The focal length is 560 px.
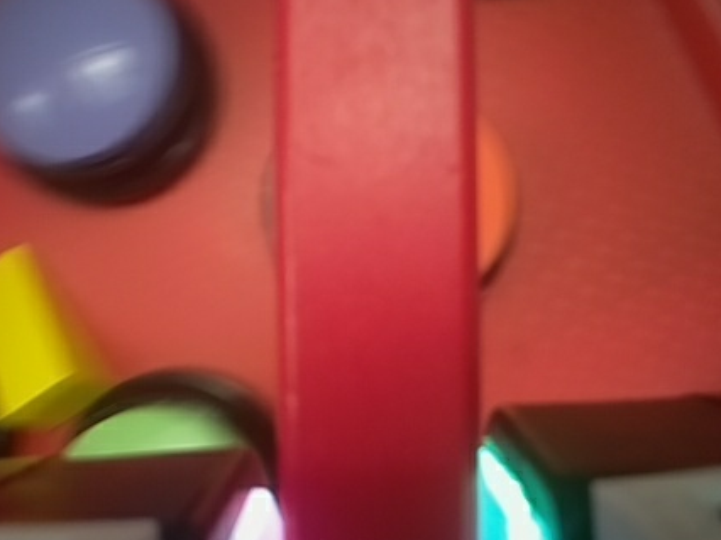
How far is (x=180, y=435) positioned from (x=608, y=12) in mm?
220

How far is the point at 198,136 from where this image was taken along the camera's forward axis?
0.204 metres

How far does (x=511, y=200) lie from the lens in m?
0.175

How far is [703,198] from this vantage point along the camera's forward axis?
209 millimetres

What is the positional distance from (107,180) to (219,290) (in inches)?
2.12

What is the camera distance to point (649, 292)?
0.207 m

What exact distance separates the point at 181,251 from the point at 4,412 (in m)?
0.081

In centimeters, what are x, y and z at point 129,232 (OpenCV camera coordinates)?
(-8.6, -1.4, 20.8)

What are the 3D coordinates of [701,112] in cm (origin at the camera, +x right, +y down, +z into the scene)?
(13.3, -6.2, 21.1)

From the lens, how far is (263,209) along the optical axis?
20.7 centimetres

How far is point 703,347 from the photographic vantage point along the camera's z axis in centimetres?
20.7

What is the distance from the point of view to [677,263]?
8.17 inches

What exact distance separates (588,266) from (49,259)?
20.2cm

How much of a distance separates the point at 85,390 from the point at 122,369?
1.5 cm

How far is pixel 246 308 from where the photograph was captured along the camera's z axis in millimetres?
206

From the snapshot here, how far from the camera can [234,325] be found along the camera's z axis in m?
0.206

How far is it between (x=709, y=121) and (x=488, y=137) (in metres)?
0.106

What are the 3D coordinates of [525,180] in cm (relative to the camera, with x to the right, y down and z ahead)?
(6.2, -3.4, 20.8)
